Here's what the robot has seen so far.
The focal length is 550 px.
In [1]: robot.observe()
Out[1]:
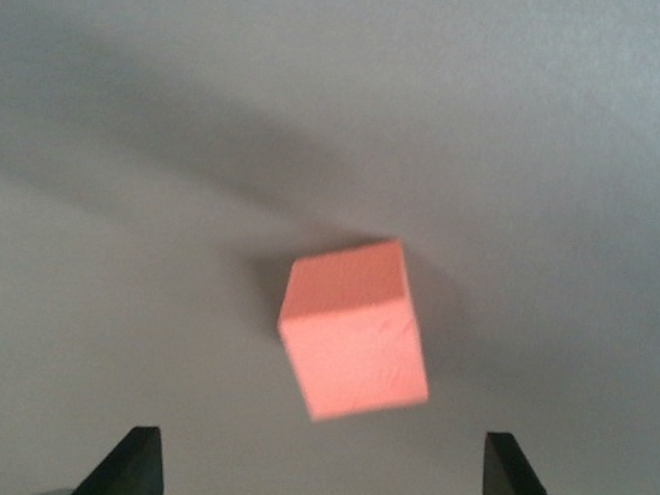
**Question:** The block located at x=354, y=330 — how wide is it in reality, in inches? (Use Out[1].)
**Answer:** About 2.5 inches.

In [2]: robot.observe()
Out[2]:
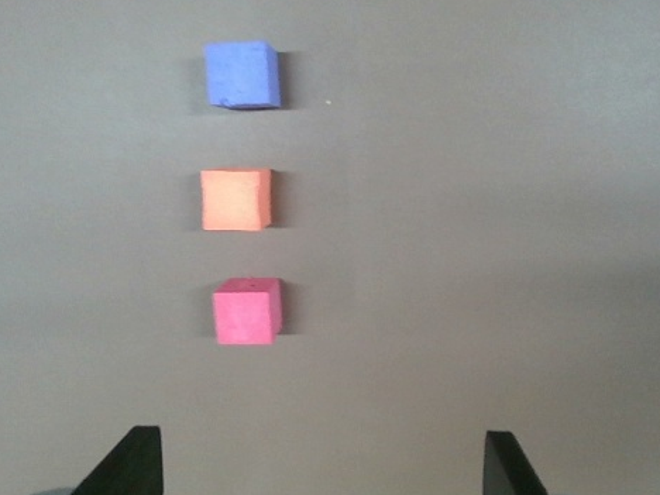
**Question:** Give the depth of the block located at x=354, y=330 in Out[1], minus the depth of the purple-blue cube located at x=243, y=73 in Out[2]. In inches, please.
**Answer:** -11.1 inches.

